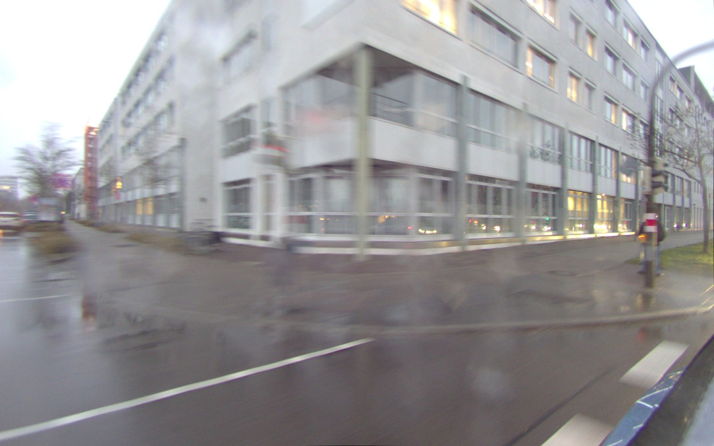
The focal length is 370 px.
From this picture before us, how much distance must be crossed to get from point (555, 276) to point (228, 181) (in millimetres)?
17598

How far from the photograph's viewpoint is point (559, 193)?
2222 cm

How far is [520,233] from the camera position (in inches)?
754

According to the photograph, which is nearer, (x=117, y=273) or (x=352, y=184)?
(x=117, y=273)

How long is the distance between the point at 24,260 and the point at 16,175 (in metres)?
25.4

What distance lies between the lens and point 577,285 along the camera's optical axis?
8372 mm

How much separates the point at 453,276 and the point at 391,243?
14.4 ft

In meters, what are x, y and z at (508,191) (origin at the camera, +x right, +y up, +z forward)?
(8.05, 1.33, 19.03)

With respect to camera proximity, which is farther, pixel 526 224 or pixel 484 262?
pixel 526 224

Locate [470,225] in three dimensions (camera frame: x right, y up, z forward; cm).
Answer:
(525, -29, 1632)

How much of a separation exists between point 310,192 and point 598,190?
21.3 m

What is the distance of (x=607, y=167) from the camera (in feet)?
94.5

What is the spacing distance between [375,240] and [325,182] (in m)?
2.95

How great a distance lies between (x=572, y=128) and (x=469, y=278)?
18.6 m

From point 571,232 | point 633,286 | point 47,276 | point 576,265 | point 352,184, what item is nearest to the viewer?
point 633,286

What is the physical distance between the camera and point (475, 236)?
16.5 metres

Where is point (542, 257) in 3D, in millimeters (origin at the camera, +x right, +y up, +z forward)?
(6883, -1328, 13349)

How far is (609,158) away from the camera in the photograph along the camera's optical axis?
27440mm

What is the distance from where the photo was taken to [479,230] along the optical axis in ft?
55.3

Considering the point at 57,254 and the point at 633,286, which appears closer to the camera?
the point at 633,286

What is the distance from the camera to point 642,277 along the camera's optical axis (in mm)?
8947

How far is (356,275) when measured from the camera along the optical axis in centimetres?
971

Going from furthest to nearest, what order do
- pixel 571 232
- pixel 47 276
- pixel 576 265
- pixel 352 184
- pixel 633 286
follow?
pixel 571 232, pixel 352 184, pixel 576 265, pixel 47 276, pixel 633 286
